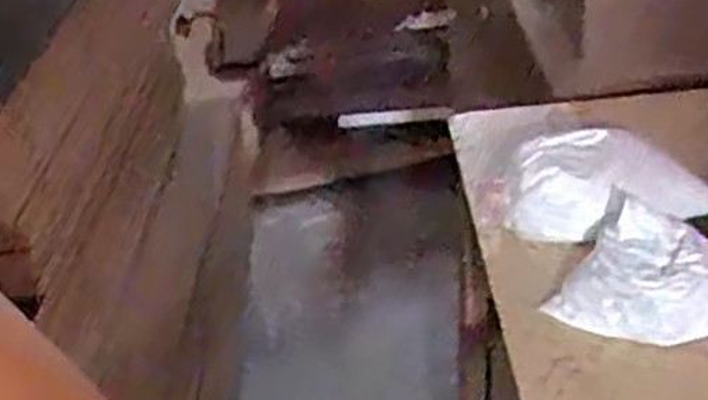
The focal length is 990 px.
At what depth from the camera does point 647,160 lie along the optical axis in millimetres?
702

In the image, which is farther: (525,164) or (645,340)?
(525,164)

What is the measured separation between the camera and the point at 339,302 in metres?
2.01

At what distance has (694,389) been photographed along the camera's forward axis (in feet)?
1.85

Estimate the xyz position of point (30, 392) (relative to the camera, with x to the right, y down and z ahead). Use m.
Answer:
(-0.078, 0.046, 0.240)

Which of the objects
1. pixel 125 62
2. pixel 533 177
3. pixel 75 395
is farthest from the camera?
pixel 125 62

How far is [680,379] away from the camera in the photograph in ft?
1.88

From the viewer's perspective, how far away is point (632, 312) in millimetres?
594

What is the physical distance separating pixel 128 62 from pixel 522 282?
0.56 m

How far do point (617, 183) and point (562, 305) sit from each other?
4.70 inches

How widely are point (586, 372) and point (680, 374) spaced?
5.4cm

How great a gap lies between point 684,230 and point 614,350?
0.09 metres

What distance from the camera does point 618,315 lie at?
599mm

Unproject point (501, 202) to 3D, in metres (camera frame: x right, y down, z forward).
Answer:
(0.105, 0.002, 0.701)

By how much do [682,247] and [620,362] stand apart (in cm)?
8.2

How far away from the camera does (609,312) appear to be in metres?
0.60

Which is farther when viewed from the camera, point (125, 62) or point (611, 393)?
point (125, 62)

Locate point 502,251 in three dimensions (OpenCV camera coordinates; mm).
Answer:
(105, 37, 699)

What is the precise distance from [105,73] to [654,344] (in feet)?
2.25

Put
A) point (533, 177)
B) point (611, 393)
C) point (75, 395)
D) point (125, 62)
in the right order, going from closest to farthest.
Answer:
point (75, 395), point (611, 393), point (533, 177), point (125, 62)

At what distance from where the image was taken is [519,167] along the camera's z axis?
2.372 ft

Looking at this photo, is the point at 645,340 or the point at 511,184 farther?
the point at 511,184

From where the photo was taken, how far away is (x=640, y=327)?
0.59m
